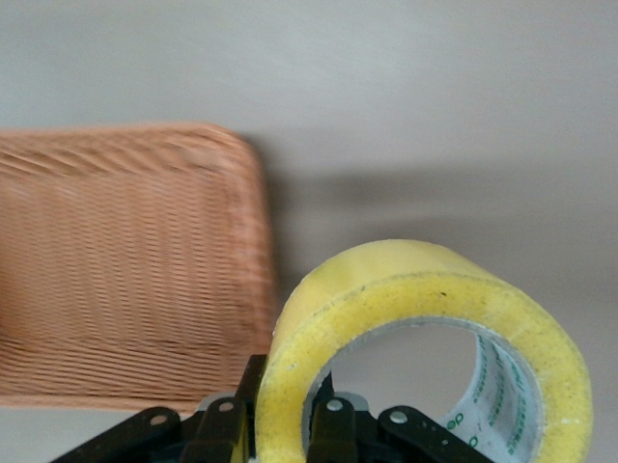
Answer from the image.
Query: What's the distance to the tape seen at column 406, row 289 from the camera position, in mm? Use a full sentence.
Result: The depth of the tape seen at column 406, row 289 is 106 mm.
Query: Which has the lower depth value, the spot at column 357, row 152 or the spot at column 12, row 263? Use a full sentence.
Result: Of the spot at column 357, row 152 and the spot at column 12, row 263, the camera is closer to the spot at column 357, row 152.
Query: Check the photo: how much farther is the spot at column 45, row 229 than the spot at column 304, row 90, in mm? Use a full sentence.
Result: The spot at column 45, row 229 is more remote from the camera than the spot at column 304, row 90 by 53 mm.
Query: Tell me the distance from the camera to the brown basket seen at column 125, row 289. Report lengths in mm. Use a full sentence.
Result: The brown basket seen at column 125, row 289 sits 358 mm from the camera.
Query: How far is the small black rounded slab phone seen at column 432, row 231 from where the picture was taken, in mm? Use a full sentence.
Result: The camera can't see the small black rounded slab phone from here.
